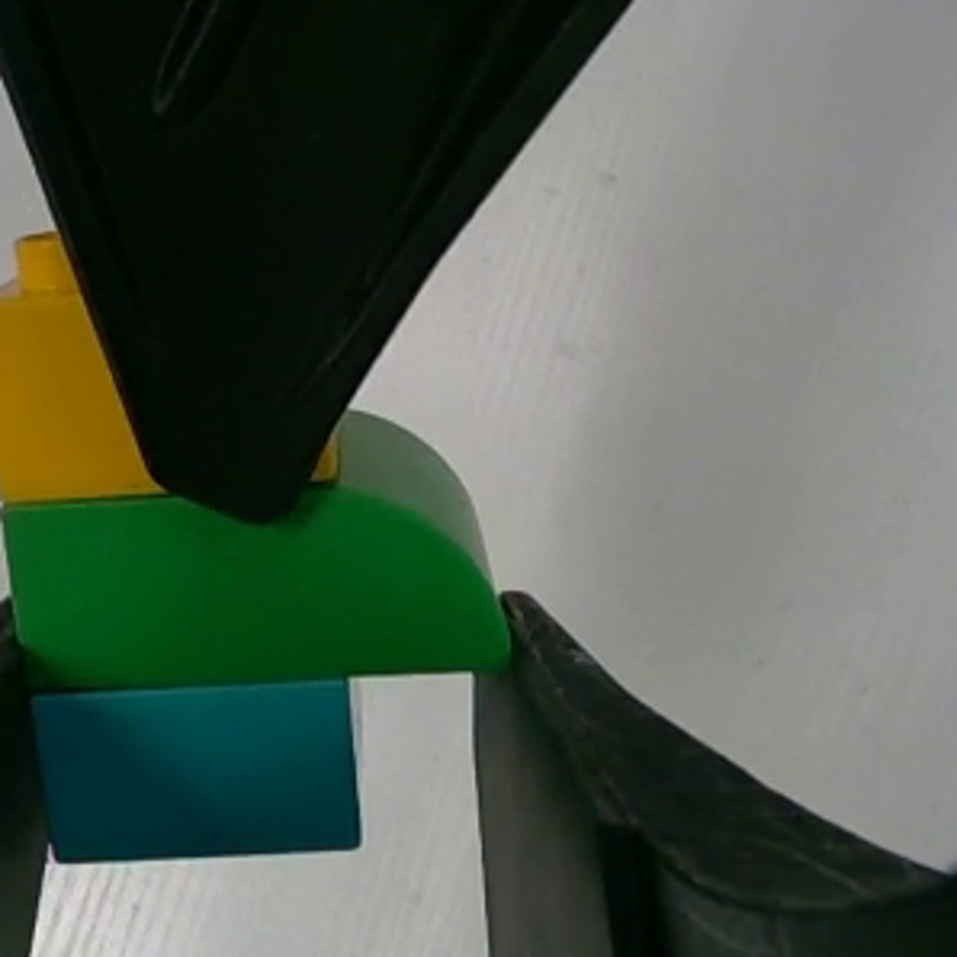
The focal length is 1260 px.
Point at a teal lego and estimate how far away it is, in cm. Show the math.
Location: (223, 765)
Edges: (43, 780), (354, 764)
Span in pixels = sqrt((354 - 43)**2 + (780 - 764)**2) = 311 px
Physical span ~ 3.1 cm
Distance from the camera = focal length * physical span / span in pixels = 1260 * 3.1 / 311 = 12.6 cm
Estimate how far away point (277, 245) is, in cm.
9.8
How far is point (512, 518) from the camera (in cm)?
32.9
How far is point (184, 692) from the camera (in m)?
0.121
